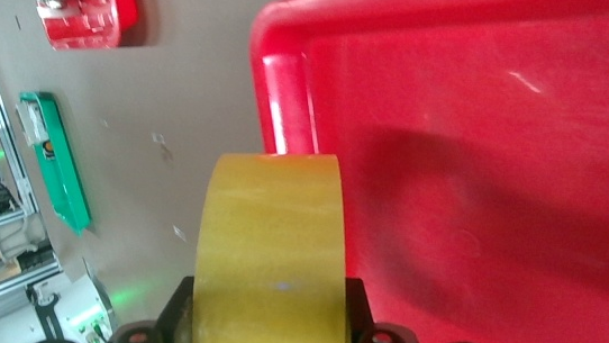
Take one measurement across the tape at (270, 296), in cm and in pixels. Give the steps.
Real span ~ 4.7 cm
Opposite edges: (194, 283), (344, 283)
Span in pixels = 344 - 194 = 150 px
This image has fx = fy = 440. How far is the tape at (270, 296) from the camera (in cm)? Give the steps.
Depth = focal length * real span / span in pixels = 440 * 4.7 / 150 = 13.8 cm
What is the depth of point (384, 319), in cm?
30.2
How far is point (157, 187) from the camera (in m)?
0.581
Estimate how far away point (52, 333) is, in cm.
107.6
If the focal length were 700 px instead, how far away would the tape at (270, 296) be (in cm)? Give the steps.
Depth = focal length * real span / span in pixels = 700 * 4.7 / 150 = 21.9 cm
